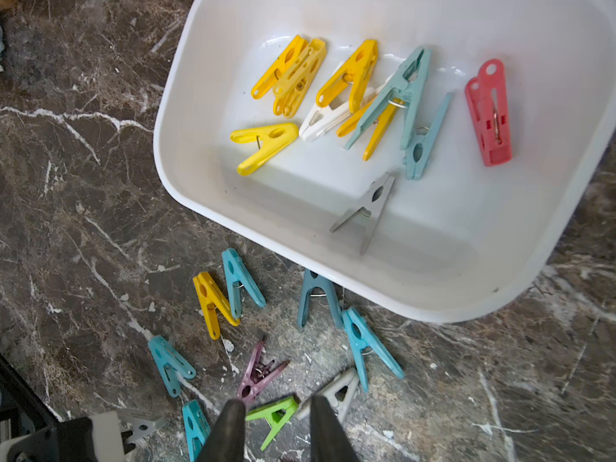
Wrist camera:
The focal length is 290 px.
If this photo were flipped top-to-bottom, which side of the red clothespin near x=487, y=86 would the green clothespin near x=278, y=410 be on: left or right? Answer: left
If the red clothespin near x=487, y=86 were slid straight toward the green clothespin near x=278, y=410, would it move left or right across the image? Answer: left
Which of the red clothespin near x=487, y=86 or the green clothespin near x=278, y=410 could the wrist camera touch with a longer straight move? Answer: the green clothespin
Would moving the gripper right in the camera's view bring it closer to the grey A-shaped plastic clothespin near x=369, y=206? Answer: yes
